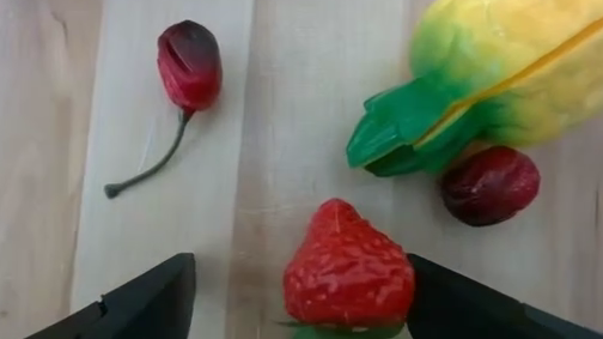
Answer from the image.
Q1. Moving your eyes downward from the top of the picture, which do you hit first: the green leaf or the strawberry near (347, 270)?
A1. the green leaf

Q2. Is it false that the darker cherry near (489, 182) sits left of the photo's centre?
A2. yes

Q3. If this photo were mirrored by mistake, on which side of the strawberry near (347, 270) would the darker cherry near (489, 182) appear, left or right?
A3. left

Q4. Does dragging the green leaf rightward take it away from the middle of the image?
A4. yes

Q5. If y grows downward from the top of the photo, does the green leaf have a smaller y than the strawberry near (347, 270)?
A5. yes

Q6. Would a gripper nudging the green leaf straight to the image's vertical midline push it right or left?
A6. left

